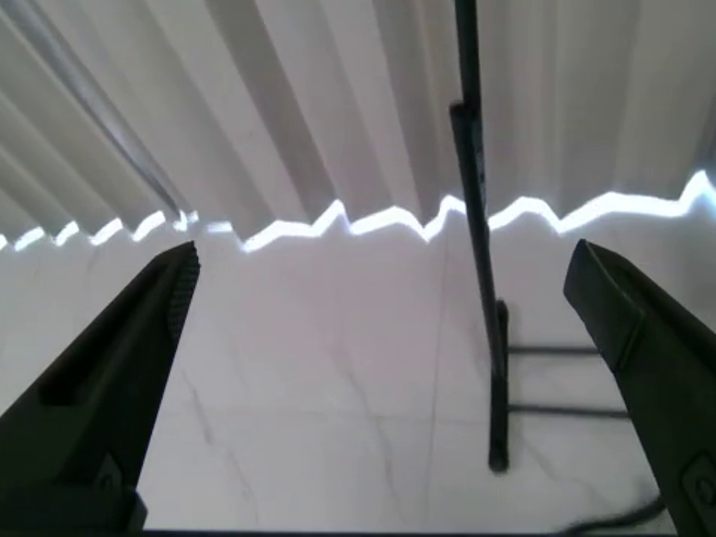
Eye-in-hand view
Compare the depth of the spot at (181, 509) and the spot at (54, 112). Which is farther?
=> It's the spot at (54, 112).
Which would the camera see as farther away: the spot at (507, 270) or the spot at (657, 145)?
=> The spot at (507, 270) is further away.
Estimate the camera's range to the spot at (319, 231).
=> Around 144 centimetres.
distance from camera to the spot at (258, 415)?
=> About 117 centimetres.
